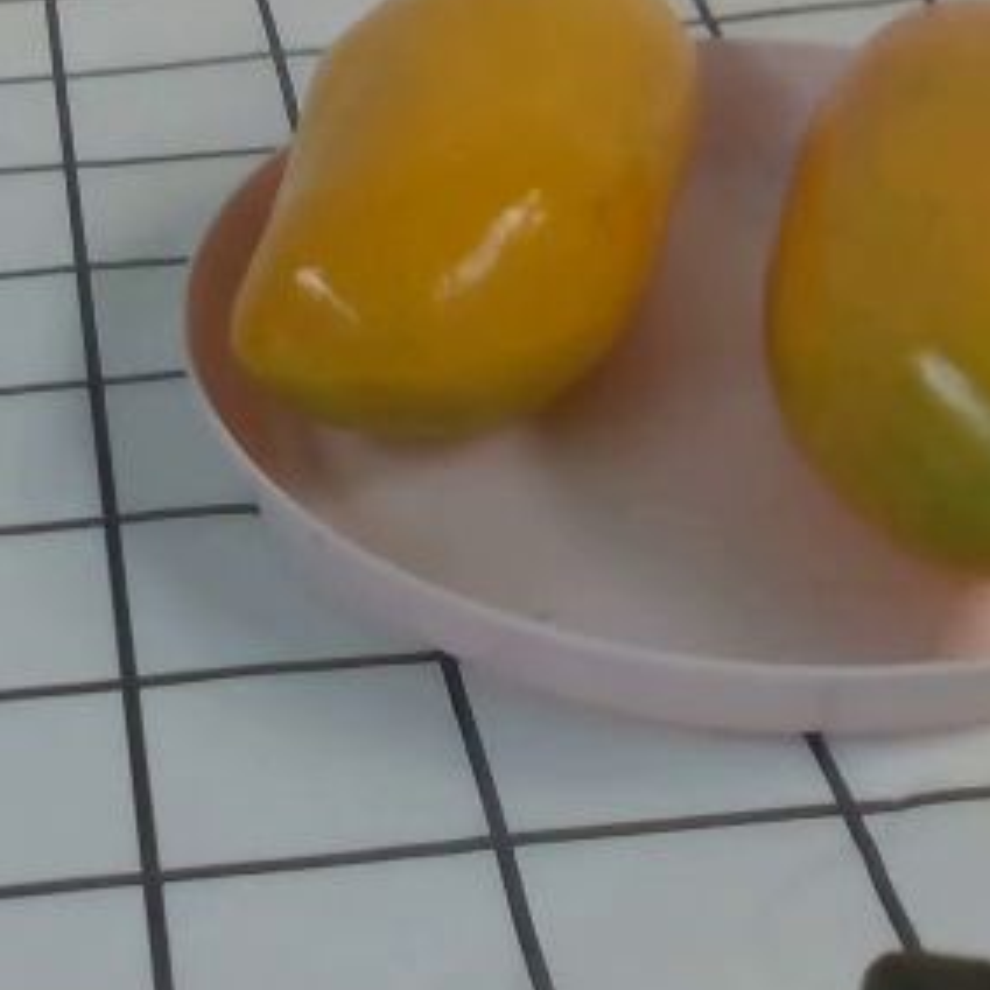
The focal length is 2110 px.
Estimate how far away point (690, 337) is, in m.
0.372
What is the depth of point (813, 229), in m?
0.314
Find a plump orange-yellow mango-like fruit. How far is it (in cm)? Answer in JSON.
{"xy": [456, 253], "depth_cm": 31.4}
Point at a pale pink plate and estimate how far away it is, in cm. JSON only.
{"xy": [634, 550], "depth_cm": 33.1}
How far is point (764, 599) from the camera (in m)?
0.321
